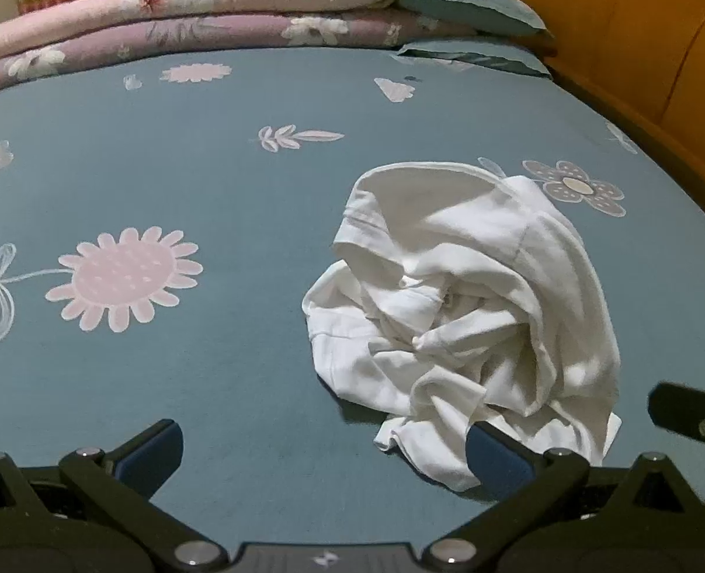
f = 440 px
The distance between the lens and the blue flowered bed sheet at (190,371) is 31.1 cm.
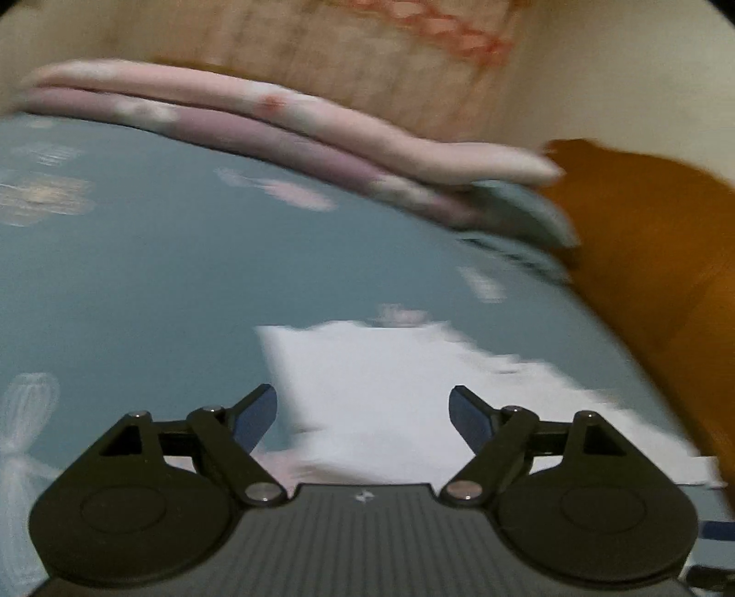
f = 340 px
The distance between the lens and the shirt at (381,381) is 28.6 cm.
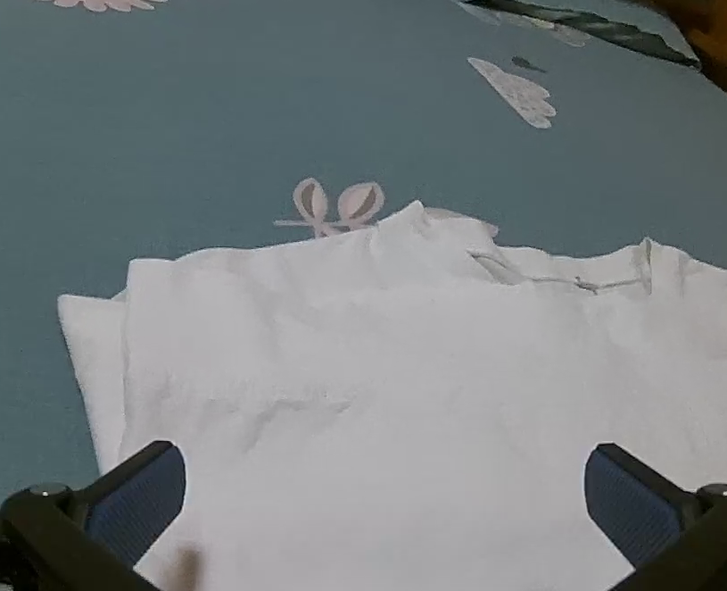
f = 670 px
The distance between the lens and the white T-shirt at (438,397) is 25.4 cm.
